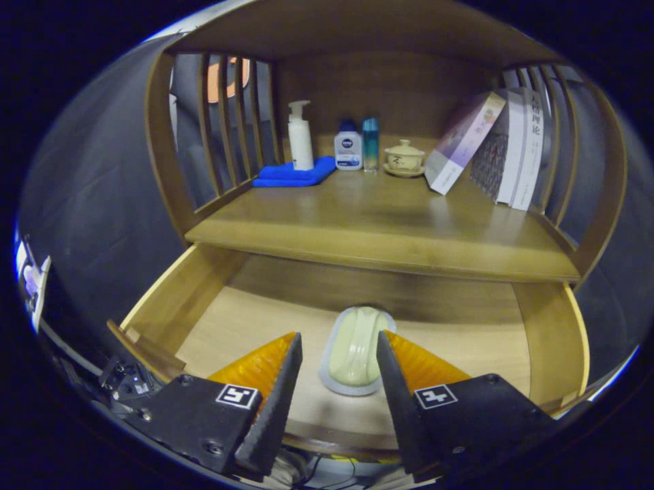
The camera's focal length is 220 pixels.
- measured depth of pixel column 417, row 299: 11 inches
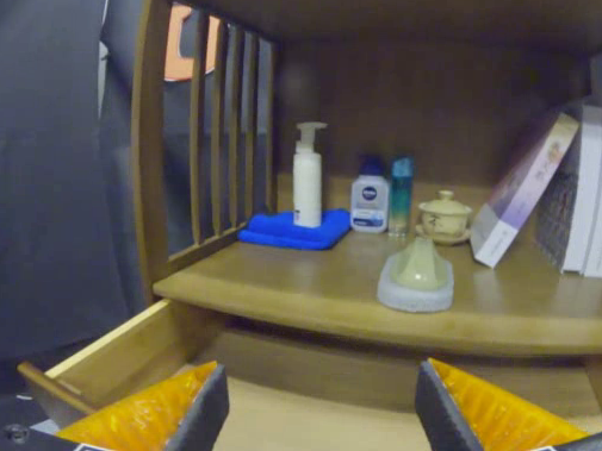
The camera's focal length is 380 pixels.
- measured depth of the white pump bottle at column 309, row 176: 23 inches
